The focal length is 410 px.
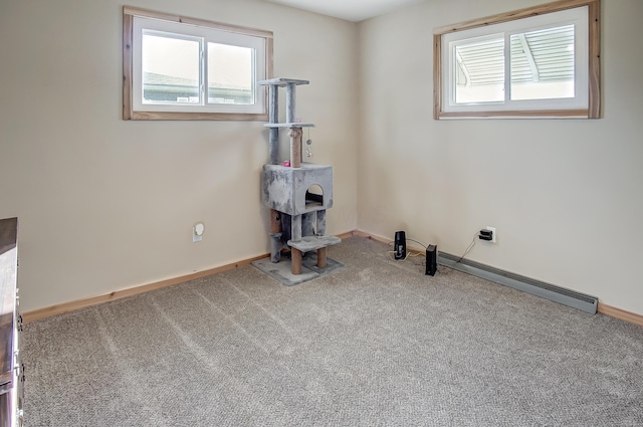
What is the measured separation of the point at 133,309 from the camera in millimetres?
2852

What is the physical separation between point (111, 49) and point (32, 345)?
1962mm

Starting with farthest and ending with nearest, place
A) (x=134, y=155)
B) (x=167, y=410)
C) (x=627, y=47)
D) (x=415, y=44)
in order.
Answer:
1. (x=415, y=44)
2. (x=134, y=155)
3. (x=627, y=47)
4. (x=167, y=410)

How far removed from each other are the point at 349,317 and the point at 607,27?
248 centimetres

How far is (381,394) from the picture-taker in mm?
1947

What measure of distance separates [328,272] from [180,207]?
1.33 meters

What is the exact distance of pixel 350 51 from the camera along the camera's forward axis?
14.2 feet

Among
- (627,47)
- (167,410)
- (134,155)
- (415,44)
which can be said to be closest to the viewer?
(167,410)

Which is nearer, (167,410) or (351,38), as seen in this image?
(167,410)

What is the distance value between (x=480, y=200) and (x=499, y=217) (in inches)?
8.4

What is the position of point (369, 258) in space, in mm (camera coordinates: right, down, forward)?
(455, 431, 3916)

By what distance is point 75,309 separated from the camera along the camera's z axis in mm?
2848

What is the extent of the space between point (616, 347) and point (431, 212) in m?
1.82

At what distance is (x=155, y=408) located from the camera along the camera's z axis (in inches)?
73.1

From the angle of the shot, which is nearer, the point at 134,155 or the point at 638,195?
the point at 638,195

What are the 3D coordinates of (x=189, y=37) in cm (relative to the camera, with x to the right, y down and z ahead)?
(-104, -138, 322)

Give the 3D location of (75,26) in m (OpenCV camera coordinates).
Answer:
(-1.61, -1.22, 2.69)

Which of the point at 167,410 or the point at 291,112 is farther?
the point at 291,112

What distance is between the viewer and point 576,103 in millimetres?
2775

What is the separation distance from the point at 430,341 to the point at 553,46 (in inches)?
87.1

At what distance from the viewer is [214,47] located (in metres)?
3.37

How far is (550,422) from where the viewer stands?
175 cm

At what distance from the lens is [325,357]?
2268 mm
